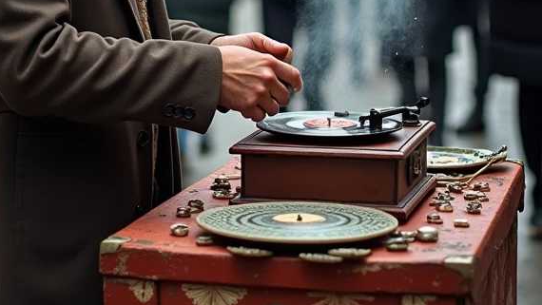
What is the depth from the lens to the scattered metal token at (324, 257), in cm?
257.4
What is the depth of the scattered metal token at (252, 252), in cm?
262.9
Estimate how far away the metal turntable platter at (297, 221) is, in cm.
273.0
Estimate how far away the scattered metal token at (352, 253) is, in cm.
257.0
